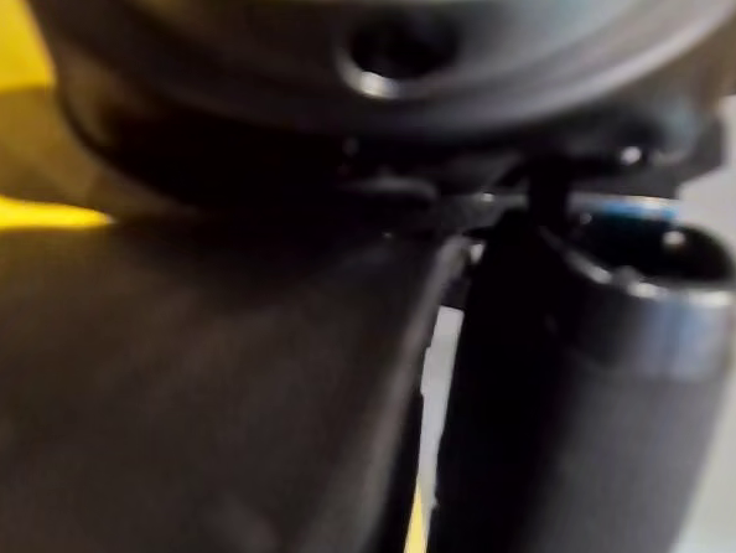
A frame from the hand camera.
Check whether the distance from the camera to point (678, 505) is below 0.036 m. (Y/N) N.
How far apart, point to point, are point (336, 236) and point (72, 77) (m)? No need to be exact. 0.04 m.
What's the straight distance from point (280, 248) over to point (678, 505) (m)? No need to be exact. 0.07 m.
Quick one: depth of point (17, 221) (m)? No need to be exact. 0.06 m.
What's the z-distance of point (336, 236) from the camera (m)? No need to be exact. 0.07 m.
